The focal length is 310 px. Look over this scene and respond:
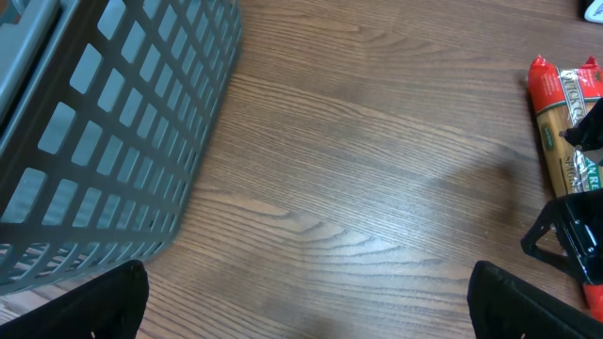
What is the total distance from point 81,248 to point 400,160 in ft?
1.07

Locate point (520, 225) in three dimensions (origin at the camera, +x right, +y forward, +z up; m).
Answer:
(0.250, 0.348, -0.063)

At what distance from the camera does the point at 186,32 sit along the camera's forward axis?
0.26 metres

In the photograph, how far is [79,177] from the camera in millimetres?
176

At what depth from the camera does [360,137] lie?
39.0 cm

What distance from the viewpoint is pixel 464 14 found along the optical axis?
43.4 cm

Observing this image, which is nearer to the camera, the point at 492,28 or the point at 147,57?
the point at 147,57

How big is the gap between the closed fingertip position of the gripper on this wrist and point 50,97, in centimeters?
14.1

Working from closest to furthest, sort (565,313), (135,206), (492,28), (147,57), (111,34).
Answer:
(565,313) → (111,34) → (147,57) → (135,206) → (492,28)

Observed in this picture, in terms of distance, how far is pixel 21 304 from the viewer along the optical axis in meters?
0.35

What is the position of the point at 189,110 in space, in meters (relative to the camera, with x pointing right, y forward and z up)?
(-0.114, 0.307, 0.060)

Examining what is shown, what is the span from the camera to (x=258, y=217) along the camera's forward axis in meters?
0.37

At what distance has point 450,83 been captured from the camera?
404 mm

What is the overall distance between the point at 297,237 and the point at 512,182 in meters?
0.27

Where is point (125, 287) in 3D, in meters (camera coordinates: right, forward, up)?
(-0.050, 0.085, -0.033)

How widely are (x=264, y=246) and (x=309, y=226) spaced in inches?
2.28

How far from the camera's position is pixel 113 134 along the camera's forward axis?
7.78 inches

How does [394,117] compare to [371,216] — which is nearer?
[371,216]

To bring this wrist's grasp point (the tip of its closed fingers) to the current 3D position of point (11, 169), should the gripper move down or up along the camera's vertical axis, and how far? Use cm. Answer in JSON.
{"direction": "up", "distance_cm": 3.4}

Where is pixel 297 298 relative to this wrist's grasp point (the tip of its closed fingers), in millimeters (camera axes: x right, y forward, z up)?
(-6, 246, -110)

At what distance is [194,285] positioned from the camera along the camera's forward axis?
35.3 centimetres

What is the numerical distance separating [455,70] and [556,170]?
0.563ft

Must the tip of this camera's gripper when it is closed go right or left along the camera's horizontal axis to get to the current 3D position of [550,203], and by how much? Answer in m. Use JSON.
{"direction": "right", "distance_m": 0.204}

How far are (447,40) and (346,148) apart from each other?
21.4 centimetres

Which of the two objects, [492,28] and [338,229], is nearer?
[338,229]

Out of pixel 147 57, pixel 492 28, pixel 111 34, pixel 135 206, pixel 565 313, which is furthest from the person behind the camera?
pixel 492 28

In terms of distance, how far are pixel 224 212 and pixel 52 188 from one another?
223 mm
